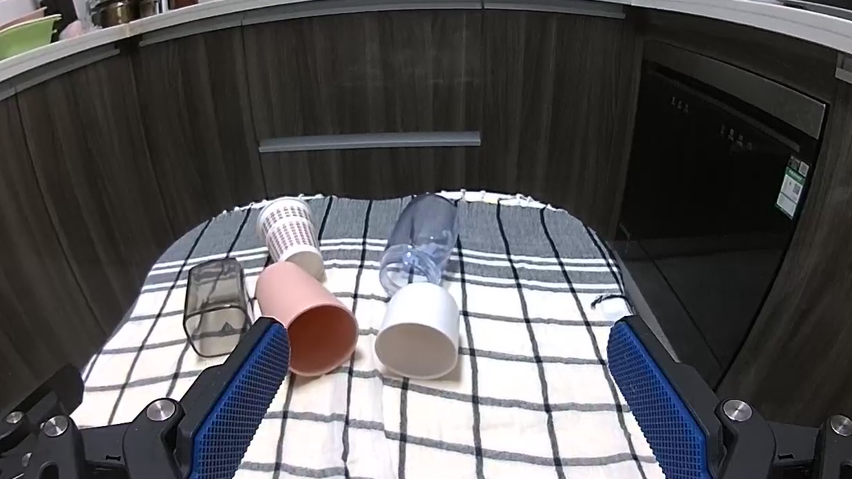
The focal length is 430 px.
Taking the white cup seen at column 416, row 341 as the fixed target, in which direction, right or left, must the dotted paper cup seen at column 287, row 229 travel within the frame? Right.
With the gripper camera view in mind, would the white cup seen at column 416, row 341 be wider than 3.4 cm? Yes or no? Yes.
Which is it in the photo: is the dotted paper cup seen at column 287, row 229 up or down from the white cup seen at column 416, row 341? Up.
